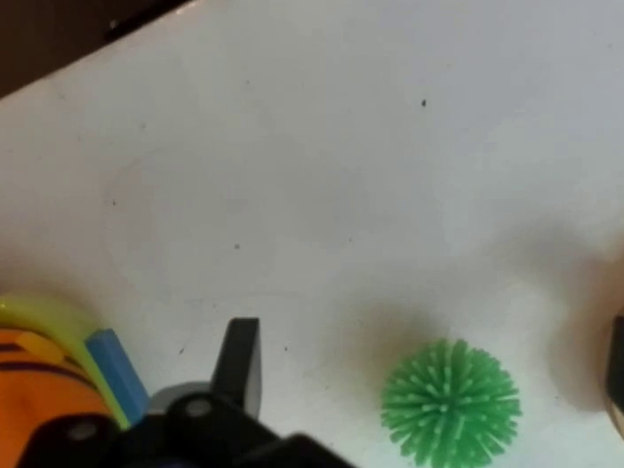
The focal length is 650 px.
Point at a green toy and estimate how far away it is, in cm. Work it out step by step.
Position in the image: (452, 407)
Opposite edges: (411, 357), (490, 458)
Span in pixels = sqrt((490 - 411)**2 + (458 - 357)**2) = 128 px
True span ~ 3.5 cm
Distance from the camera = focal length * true span / span in pixels = 650 * 3.5 / 128 = 17.8 cm
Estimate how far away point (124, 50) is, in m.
0.190
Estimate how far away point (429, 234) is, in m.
0.202
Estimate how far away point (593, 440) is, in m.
0.213
